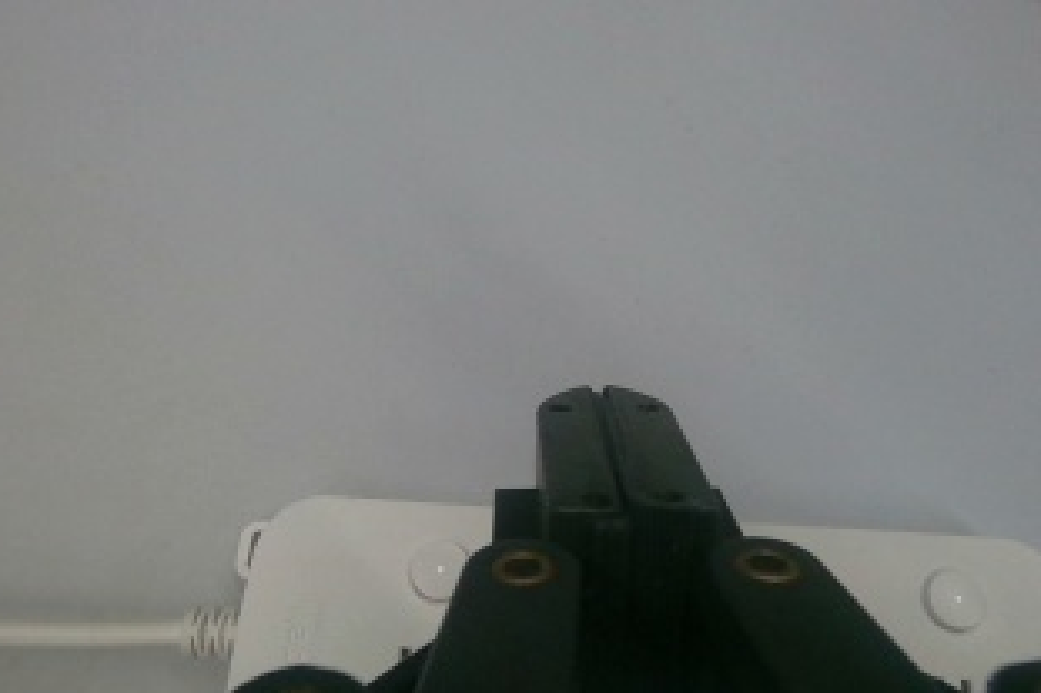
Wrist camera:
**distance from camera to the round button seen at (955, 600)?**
About 18cm

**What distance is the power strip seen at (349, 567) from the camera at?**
About 17cm

